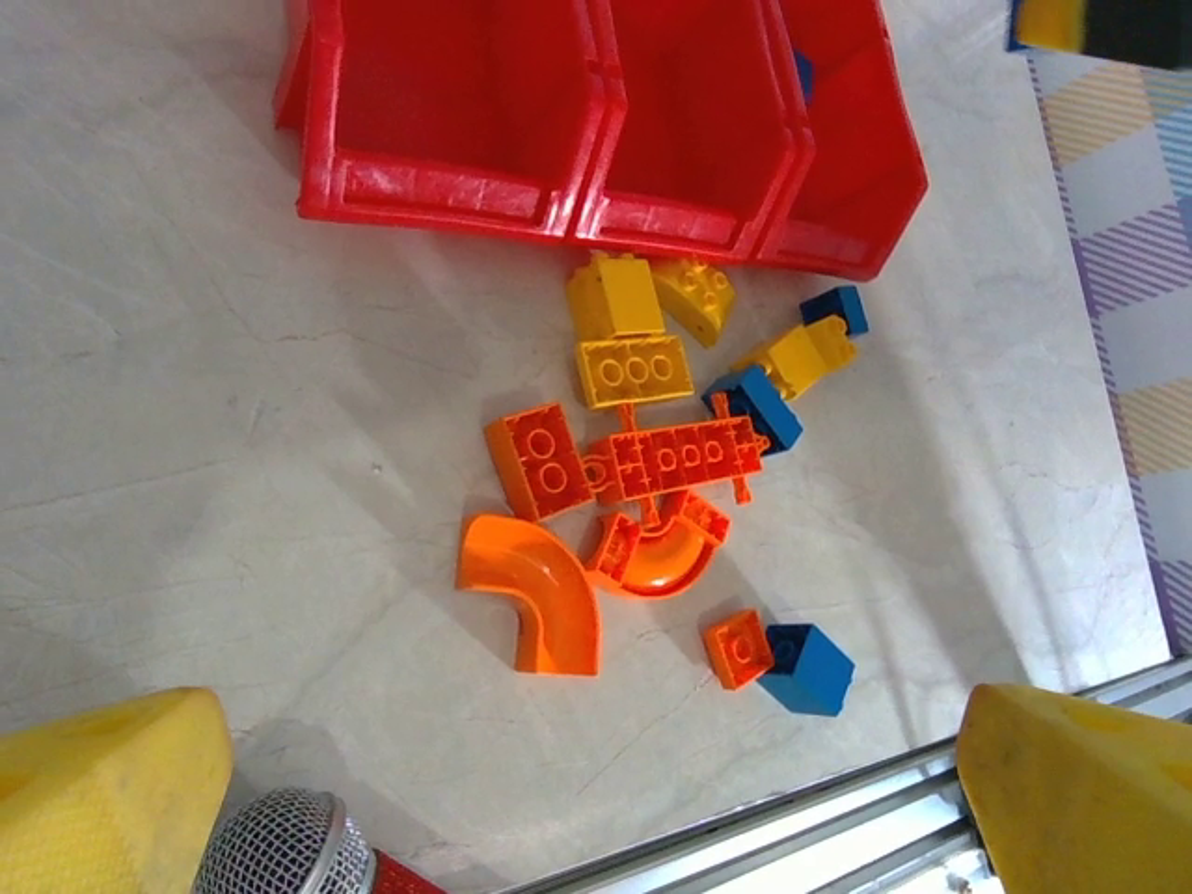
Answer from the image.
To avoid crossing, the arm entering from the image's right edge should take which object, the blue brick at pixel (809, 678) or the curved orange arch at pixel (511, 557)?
the blue brick

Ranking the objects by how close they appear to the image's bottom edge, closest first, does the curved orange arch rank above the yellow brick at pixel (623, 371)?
yes

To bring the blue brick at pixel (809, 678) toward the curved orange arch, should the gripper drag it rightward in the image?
no

